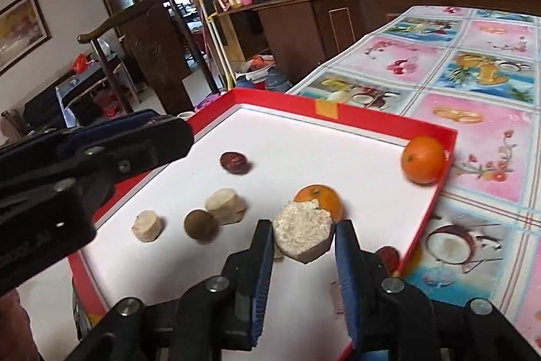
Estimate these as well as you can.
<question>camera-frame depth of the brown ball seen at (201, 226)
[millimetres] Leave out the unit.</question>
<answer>198</answer>
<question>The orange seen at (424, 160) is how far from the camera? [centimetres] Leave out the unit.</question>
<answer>18.6</answer>
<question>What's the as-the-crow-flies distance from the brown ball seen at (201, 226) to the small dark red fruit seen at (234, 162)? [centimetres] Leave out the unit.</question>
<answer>6.8</answer>
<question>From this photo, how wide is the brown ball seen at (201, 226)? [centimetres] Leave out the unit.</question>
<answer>2.7</answer>
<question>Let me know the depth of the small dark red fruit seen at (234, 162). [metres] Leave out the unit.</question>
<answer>0.248</answer>
